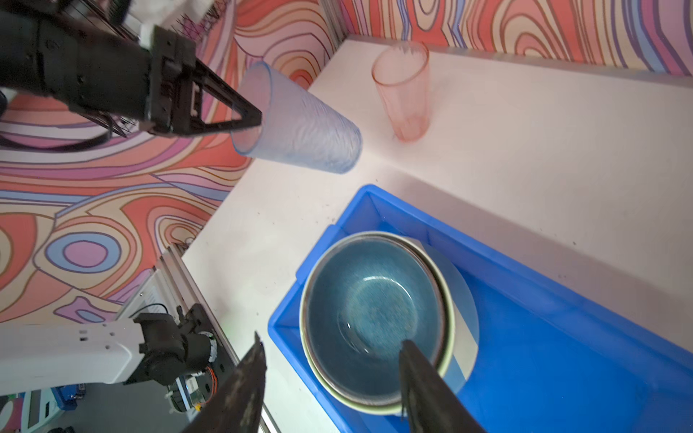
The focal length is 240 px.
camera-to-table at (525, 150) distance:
375 mm
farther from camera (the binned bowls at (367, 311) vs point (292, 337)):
point (292, 337)
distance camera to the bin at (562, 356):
273 mm
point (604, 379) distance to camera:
254 mm
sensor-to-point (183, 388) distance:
463 mm
